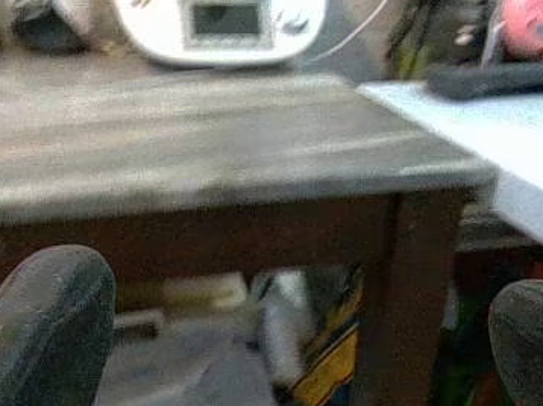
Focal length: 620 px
camera range to the point at x=495, y=79 - 735 millimetres
camera range to the point at x=32, y=49 - 929 millimetres
camera range to the point at x=416, y=391 - 620 millimetres
camera range to the point at x=219, y=211 - 472 millimetres
camera range to the point at x=6, y=0 - 951 millimetres
camera range to the point at x=135, y=140 - 543 millimetres
the point at x=448, y=74 distance from lens - 725 millimetres
